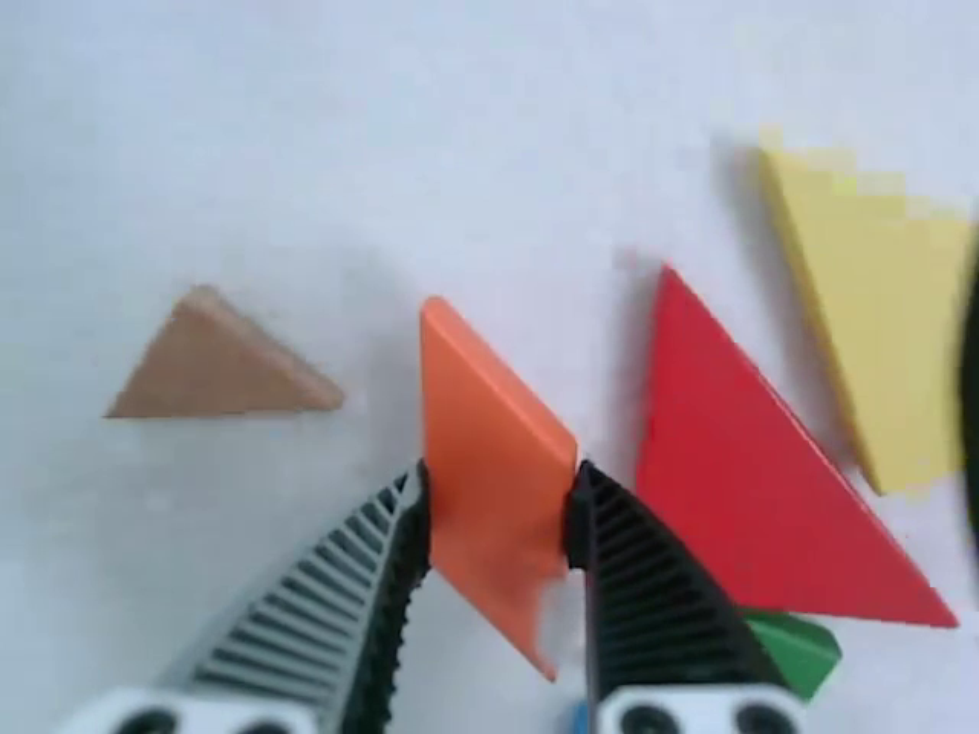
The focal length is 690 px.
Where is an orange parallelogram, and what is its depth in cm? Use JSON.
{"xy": [491, 459], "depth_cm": 12.8}
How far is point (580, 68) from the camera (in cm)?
11.9
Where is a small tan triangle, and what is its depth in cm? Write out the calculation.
Pixel: (214, 369)
Edge pixels: (224, 297), (224, 416)
Size in pixels = 416 - 297 = 119 px
Real size: about 2.4 cm
Distance from the camera = focal length * real size / size in pixels = 690 * 2.4 / 119 = 13.9 cm
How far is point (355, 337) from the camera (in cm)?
14.2
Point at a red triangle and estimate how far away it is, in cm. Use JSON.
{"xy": [751, 474], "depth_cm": 13.4}
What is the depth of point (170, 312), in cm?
14.3
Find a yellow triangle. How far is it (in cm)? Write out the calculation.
Pixel: (880, 321)
Edge pixels: (850, 154), (959, 467)
Size in pixels = sqrt((959 - 850)^2 + (467 - 154)^2) = 331 px
Real size: about 6.4 cm
Distance from the camera = focal length * real size / size in pixels = 690 * 6.4 / 331 = 13.3 cm
